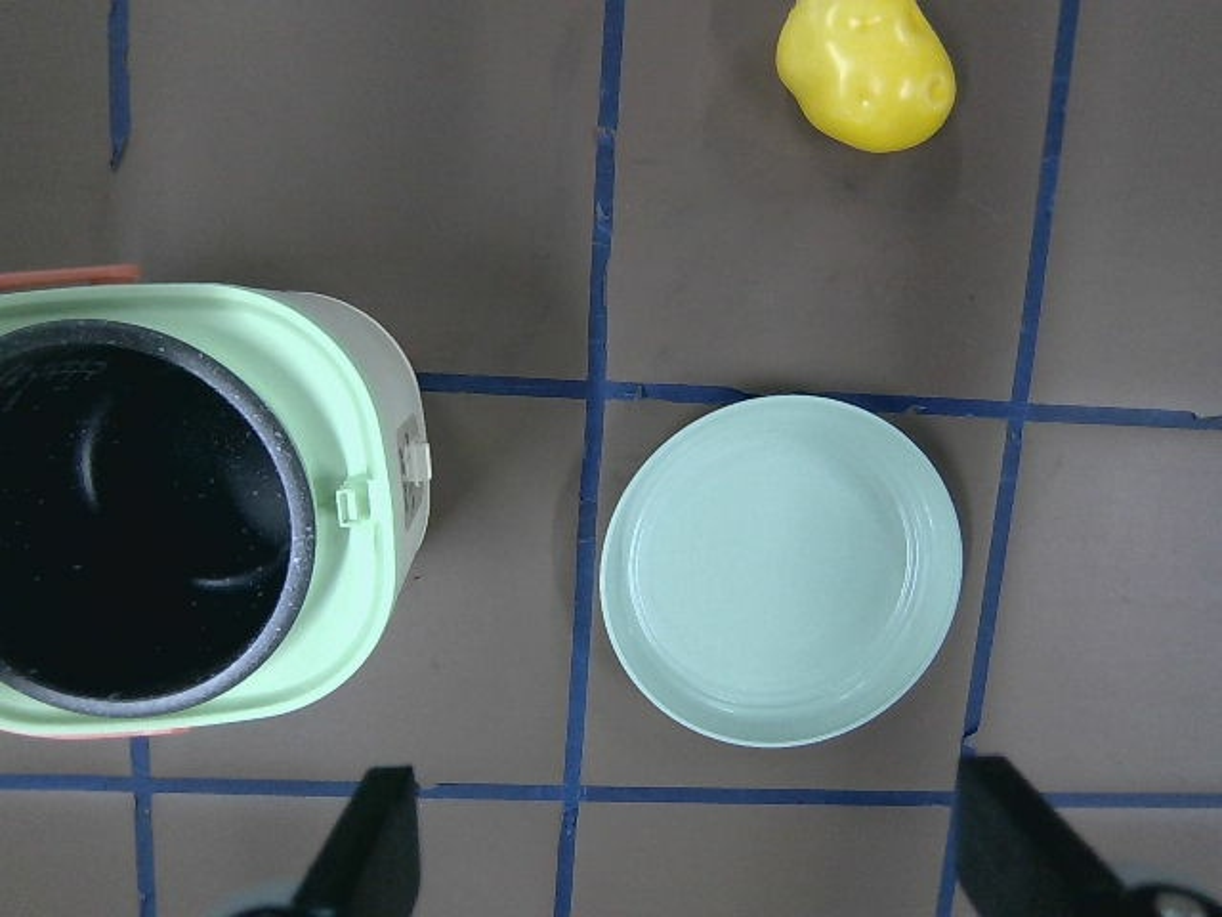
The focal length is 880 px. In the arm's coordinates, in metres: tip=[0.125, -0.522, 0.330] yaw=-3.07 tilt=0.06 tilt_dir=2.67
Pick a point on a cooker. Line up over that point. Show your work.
Cooker: pixel (365, 409)
Where the gripper would land: (605, 487)
Gap right in the image: about -0.091 m
Gap up in the image: about 0.057 m
Image right, in the arm's axes = (cos(yaw), sin(yaw)) = (cos(-3.07), sin(-3.07)) = (-0.997, -0.072)
Image up, in the arm's axes = (-sin(yaw), cos(yaw)) = (0.072, -0.997)
Move = gap right * image right + gap up * image up = -0.091 * (-0.997, -0.072) + 0.057 * (0.072, -0.997) = (0.095, -0.050) m
Goal = tip + move = (0.125, -0.522) + (0.095, -0.050) = (0.220, -0.572) m
Distance to move = sqrt(0.095^2 + (-0.050)^2) = 0.107 m
Lined up to begin with (within 0.02 m)? 0.107 >= 0.02, so no
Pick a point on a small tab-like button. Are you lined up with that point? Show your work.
Small tab-like button: pixel (415, 465)
Where the gripper would land: (605, 487)
Gap right in the image: about -0.086 m
Gap up in the image: about 0.028 m
Image right, in the arm's axes = (cos(yaw), sin(yaw)) = (cos(-3.07), sin(-3.07)) = (-0.997, -0.072)
Image up, in the arm's axes = (-sin(yaw), cos(yaw)) = (0.072, -0.997)
Move = gap right * image right + gap up * image up = -0.086 * (-0.997, -0.072) + 0.028 * (0.072, -0.997) = (0.088, -0.022) m
Goal = tip + move = (0.125, -0.522) + (0.088, -0.022) = (0.213, -0.544) m
Distance to move = sqrt(0.088^2 + (-0.022)^2) = 0.091 m
Lined up (within 0.02 m)? 0.091 >= 0.02, so no
